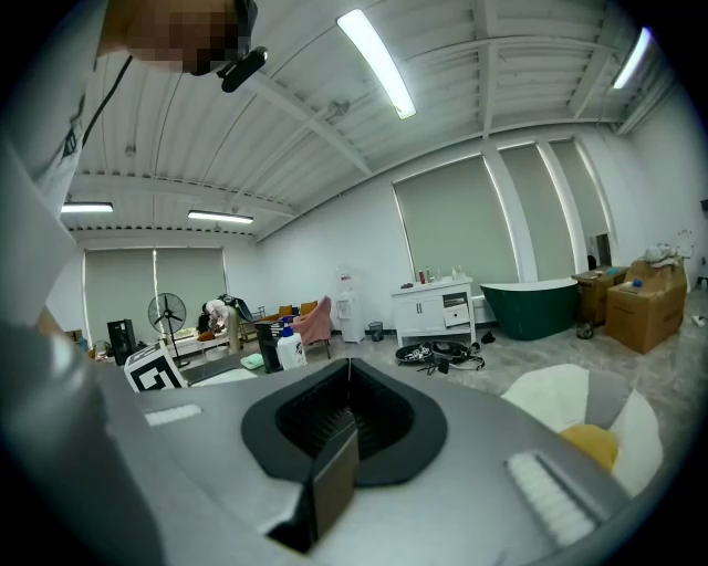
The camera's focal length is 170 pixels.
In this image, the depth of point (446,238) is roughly 232 centimetres.
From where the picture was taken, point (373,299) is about 294 centimetres away.
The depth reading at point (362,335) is 283 centimetres.
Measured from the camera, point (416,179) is 247 centimetres away.
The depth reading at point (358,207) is 300 centimetres.
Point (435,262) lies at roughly 242 centimetres from the camera.
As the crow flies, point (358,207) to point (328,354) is 258 centimetres.
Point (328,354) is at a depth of 228 centimetres.
